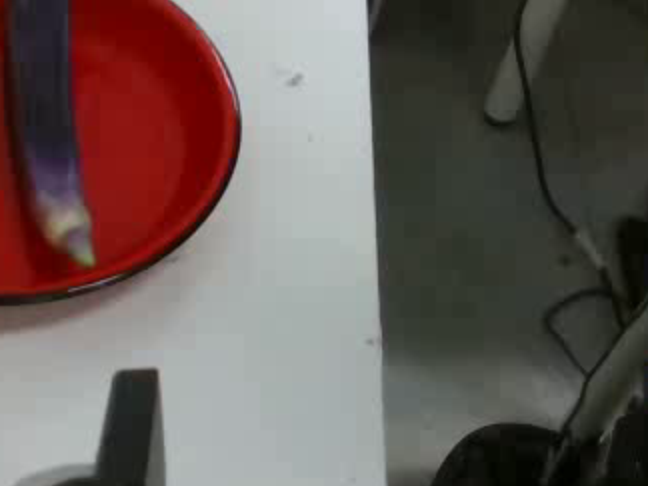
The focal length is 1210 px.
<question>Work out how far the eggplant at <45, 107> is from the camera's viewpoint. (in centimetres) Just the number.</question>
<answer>59.0</answer>
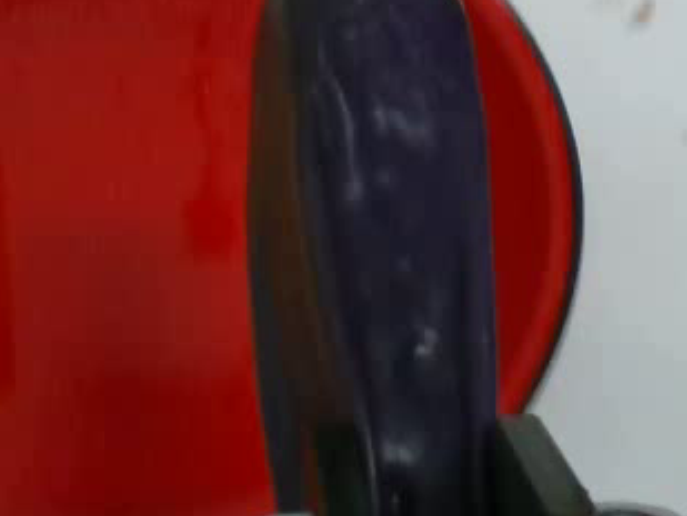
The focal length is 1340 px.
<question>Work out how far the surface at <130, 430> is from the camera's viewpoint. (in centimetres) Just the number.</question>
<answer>36.2</answer>
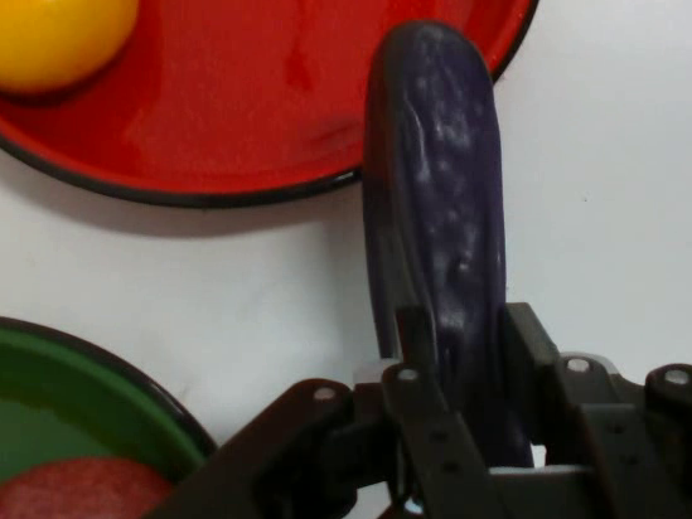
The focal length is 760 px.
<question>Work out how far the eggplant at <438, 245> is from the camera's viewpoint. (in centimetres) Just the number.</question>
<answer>19.7</answer>
